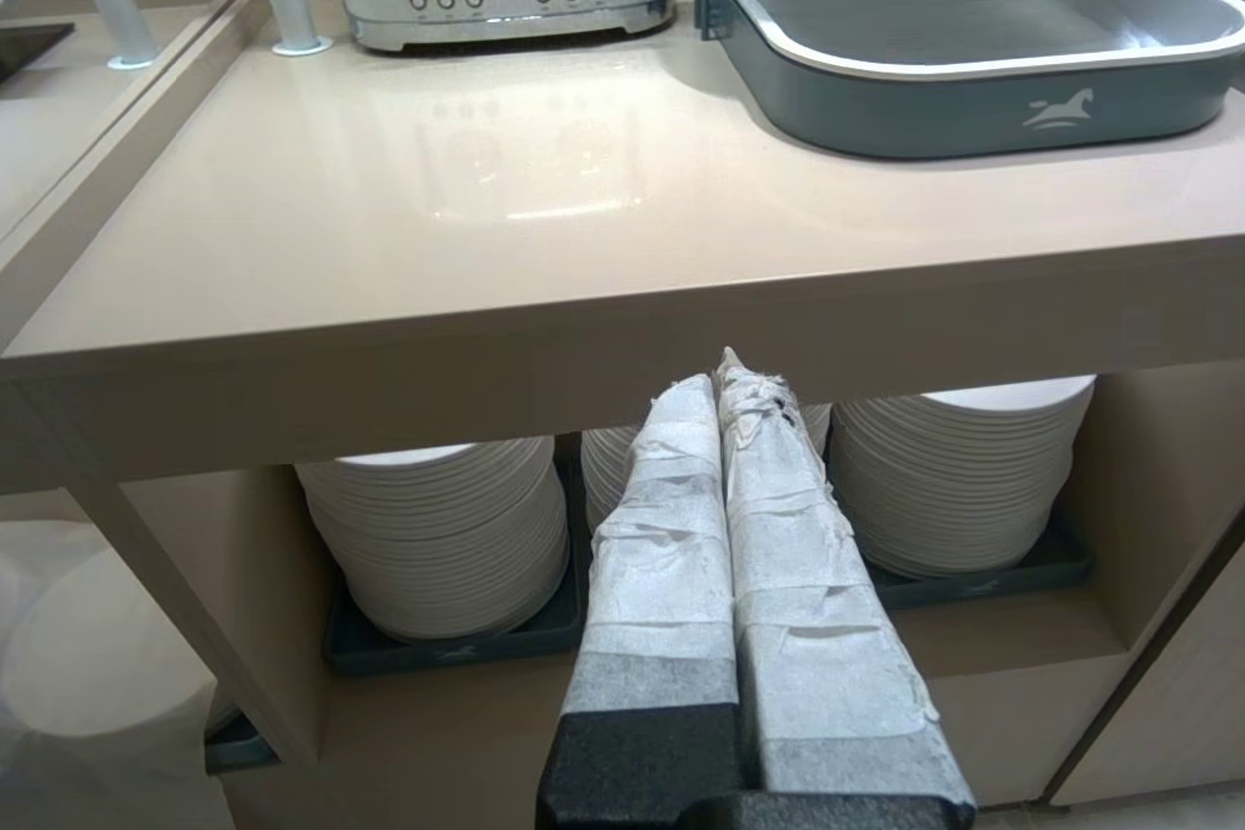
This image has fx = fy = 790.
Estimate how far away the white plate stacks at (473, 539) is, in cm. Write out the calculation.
True span ≈ 22.1 cm
Edges: (333, 555), (568, 529)
Apparent span = √((568 − 333)² + (555 − 529)²) = 236 px
Depth = focal length × true span / apparent span = 790 × 22.1 / 236 = 74.0 cm
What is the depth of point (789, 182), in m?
0.496
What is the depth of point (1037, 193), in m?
0.472
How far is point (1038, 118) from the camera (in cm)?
49.7
